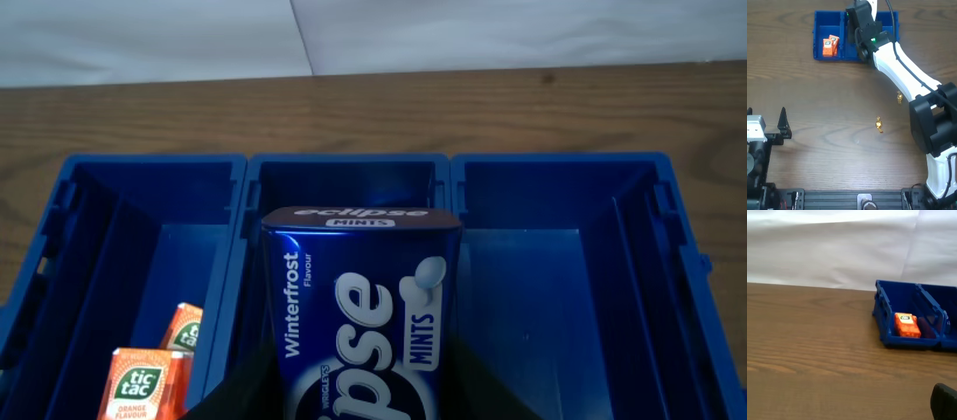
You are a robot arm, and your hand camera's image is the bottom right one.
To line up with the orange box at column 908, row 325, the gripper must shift right.
